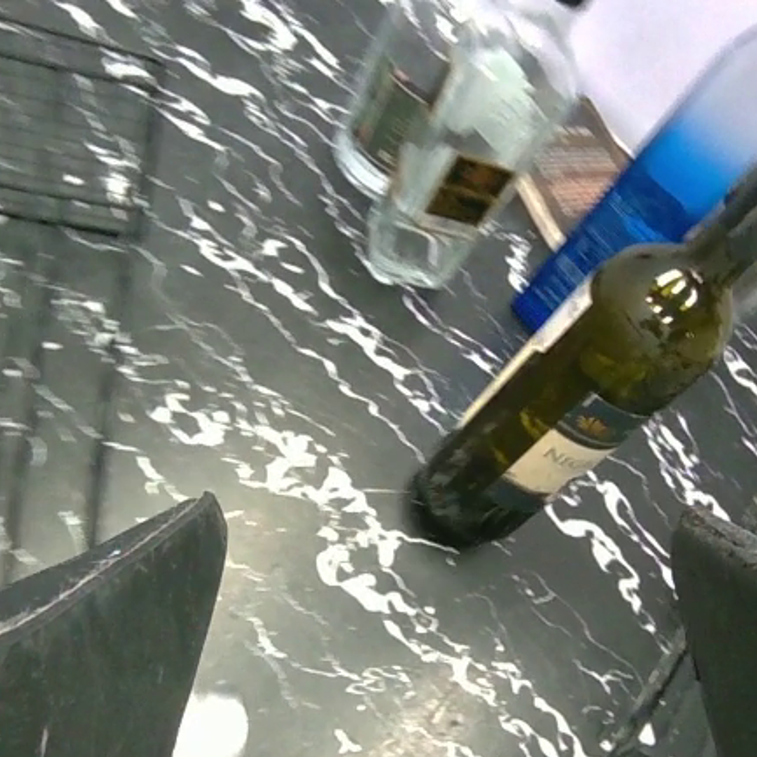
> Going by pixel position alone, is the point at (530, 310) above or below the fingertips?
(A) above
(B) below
(A) above
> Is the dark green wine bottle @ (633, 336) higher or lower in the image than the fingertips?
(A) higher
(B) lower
(A) higher
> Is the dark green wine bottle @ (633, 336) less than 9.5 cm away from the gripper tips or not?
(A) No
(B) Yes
(A) No
